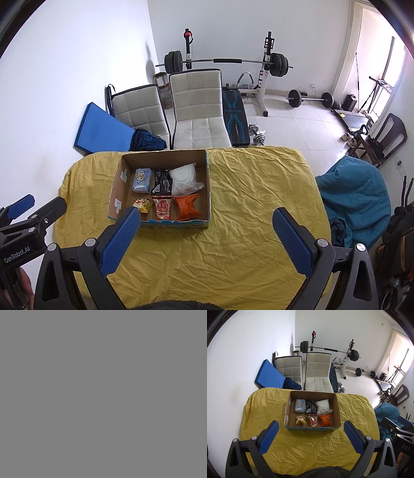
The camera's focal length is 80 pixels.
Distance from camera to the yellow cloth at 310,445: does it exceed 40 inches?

No.

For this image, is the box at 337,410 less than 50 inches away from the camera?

Yes.

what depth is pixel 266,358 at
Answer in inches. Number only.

28.5

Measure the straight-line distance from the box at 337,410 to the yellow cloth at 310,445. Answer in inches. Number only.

11.6

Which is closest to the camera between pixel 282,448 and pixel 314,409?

pixel 282,448

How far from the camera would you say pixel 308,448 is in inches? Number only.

17.1

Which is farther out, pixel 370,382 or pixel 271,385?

pixel 370,382

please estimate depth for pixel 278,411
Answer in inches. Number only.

22.3

